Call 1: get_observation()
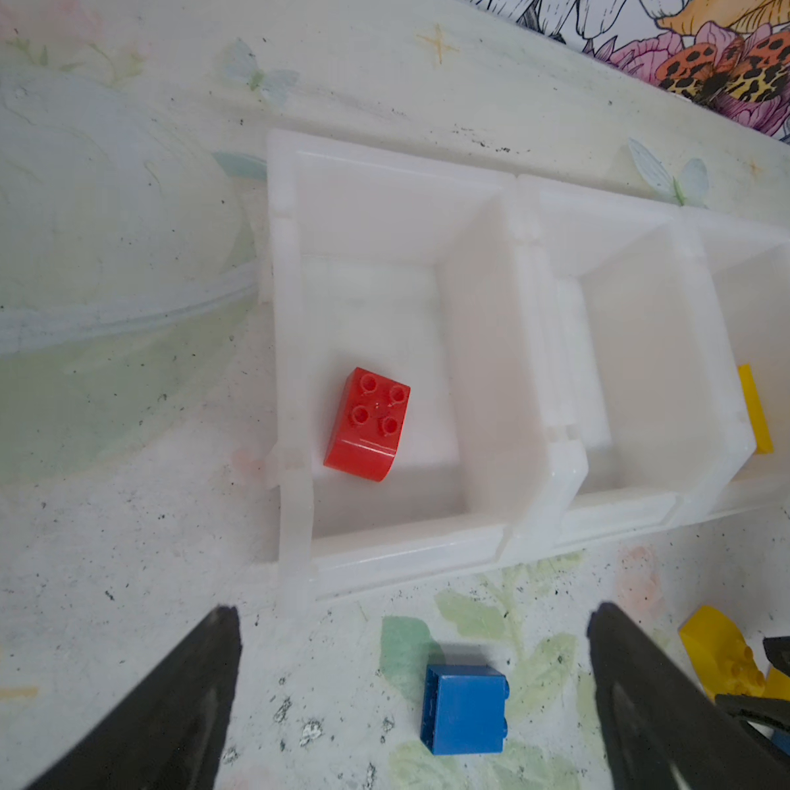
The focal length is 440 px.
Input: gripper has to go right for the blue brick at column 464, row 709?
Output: yes
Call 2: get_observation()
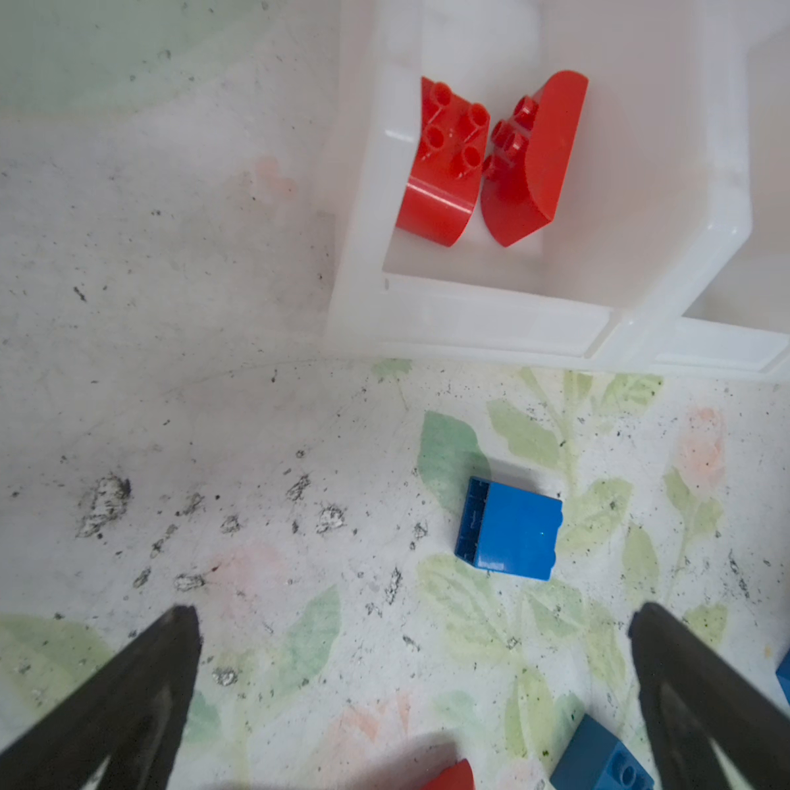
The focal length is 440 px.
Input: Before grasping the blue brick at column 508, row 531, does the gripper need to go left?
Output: no
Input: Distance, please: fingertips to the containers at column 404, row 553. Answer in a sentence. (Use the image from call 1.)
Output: I estimate 10 cm.
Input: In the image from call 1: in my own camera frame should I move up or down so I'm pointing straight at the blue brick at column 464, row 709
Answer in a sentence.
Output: Head down to aim at the blue brick at column 464, row 709.
